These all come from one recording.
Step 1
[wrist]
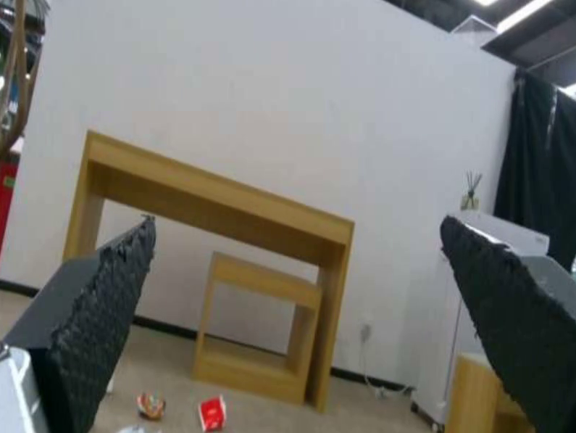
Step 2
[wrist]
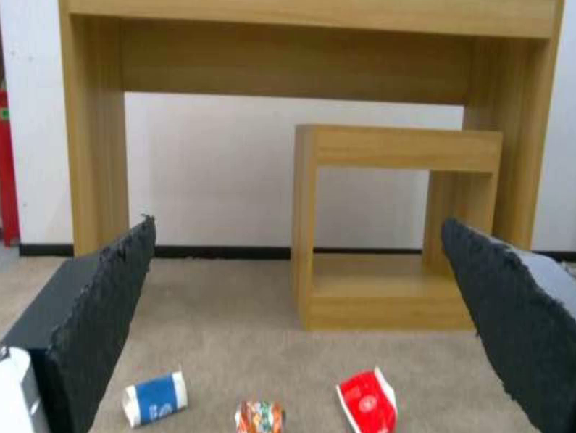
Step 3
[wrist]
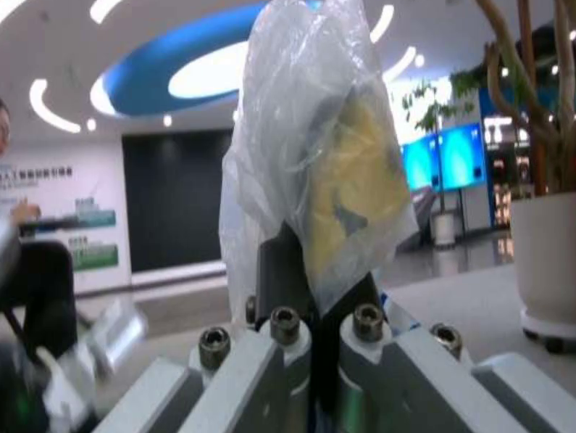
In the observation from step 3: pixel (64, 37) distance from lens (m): 4.06
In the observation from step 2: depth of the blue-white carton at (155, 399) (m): 0.68
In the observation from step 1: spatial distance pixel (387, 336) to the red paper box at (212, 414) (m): 1.51
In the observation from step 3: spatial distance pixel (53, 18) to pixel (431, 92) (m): 5.50
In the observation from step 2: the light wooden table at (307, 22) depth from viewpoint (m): 0.90
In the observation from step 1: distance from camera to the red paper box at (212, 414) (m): 1.26
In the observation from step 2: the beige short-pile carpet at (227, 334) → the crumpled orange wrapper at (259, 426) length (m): 0.37
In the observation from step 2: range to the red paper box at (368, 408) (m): 0.69
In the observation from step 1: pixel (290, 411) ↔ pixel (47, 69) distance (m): 1.95
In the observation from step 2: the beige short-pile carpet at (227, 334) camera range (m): 0.98
